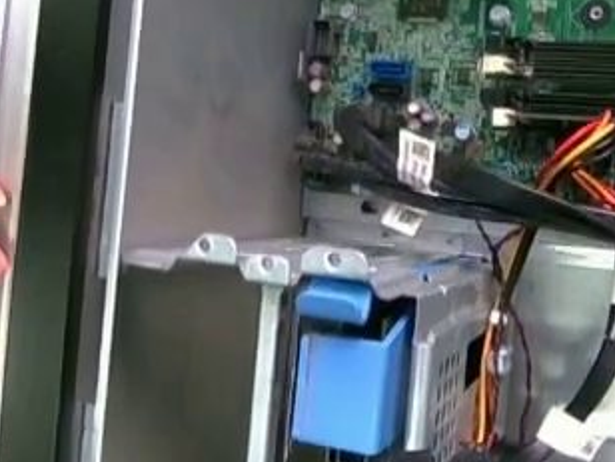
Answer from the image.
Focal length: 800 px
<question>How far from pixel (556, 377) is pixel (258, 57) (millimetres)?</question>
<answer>Straight line: 176 mm.</answer>
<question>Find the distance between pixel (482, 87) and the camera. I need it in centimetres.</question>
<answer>The camera is 31.6 cm from pixel (482, 87).</answer>
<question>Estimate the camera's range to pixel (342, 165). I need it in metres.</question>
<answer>It's roughly 0.285 m from the lens.</answer>
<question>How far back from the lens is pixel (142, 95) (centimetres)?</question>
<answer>24.8 cm from the camera.</answer>
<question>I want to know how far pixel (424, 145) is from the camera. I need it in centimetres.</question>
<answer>It's roughly 24.6 cm from the lens.</answer>
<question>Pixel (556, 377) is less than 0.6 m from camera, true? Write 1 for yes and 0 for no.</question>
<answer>1</answer>
